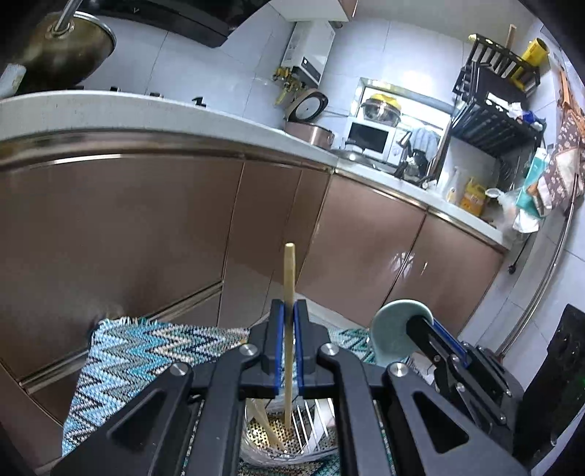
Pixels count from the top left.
Relative to the camera, the blue zigzag cloth seen at column 139, row 352 sits at a depth of 255 millimeters.
From the viewpoint of this photo, the wooden chopstick seen at column 289, row 278 is 120 millimeters away.
From where the picture was taken, the surface at column 415, row 161 is about 1125 millimeters away.
Looking through the camera, the surface at column 213, row 166 is about 375 millimeters away.
The distance from the camera to the surface at column 261, row 56 is 911 millimeters.
Looking through the camera, the surface at column 241, row 304 is about 721 millimeters away.
Seen from the camera, the surface at column 218, row 147 lies at a depth of 360 millimeters.
The surface at column 104, row 230 lies at roughly 233 millimeters from the camera.
